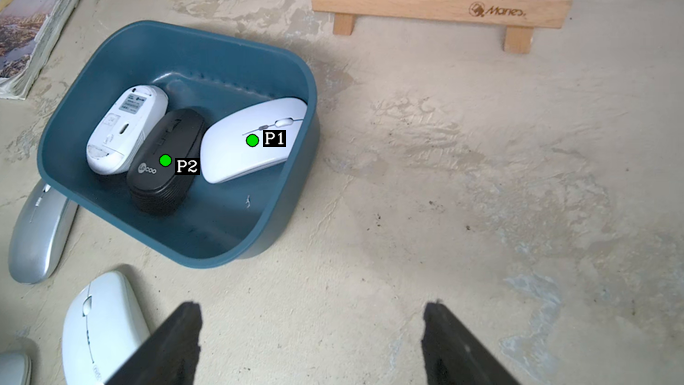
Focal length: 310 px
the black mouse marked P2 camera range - 11.1 inches
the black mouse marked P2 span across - 2.3 inches
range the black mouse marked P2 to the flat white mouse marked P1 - 3.3 inches
